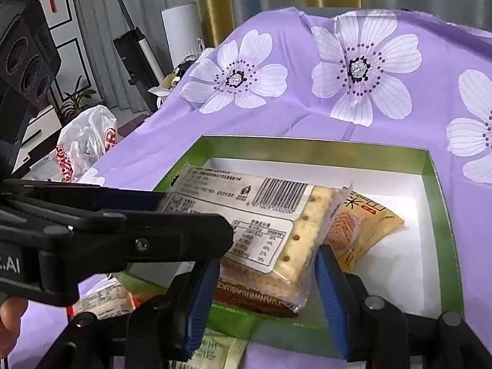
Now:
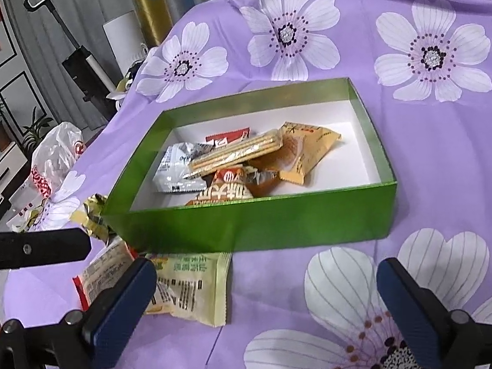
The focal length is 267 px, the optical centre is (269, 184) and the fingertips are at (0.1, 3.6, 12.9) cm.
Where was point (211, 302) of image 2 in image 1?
out of view
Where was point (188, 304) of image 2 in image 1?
out of view
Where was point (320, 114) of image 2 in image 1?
[383, 183]
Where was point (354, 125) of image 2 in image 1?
[419, 205]
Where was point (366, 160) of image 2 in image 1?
[426, 258]
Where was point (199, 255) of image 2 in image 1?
[210, 338]
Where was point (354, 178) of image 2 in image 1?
[408, 279]
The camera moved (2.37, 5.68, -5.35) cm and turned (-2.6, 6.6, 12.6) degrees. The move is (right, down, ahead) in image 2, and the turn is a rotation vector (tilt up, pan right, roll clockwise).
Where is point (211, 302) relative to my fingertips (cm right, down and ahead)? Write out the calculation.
Same point in image 1: out of view, so can't triangulate
Estimated depth ≈ 20.2 cm
Right of the camera ≈ -4.9 cm
Down from the camera ≈ 9.8 cm
From the fingertips = (right, down, depth) - fingertips = (-4.9, 9.8, 20.2) - (0.1, 3.6, 12.9) = (-5.0, 6.2, 7.3) cm
Between the fingers? no
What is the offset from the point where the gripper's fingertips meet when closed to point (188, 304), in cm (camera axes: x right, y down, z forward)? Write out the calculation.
Same point in image 1: out of view, so can't triangulate
Estimated depth ≈ 19.5 cm
Right of the camera ≈ -6.6 cm
Down from the camera ≈ 9.8 cm
From the fingertips = (right, down, depth) - fingertips = (-6.6, 9.8, 19.5) - (0.1, 3.6, 12.9) = (-6.7, 6.2, 6.6) cm
Between the fingers? no
